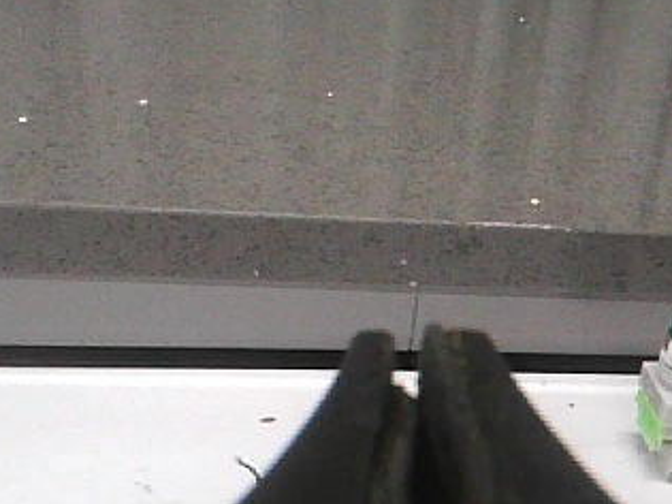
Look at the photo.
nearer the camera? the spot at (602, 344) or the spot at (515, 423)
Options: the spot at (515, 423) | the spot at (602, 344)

the spot at (515, 423)

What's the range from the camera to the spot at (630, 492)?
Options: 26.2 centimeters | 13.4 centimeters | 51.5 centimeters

51.5 centimeters

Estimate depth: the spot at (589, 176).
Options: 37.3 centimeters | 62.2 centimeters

62.2 centimeters

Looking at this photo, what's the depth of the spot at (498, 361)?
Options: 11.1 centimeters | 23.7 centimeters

11.1 centimeters

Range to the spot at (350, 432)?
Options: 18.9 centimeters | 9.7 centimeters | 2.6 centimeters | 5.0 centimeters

9.7 centimeters

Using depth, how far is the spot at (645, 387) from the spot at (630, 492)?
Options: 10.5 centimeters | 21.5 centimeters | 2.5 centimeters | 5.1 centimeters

5.1 centimeters

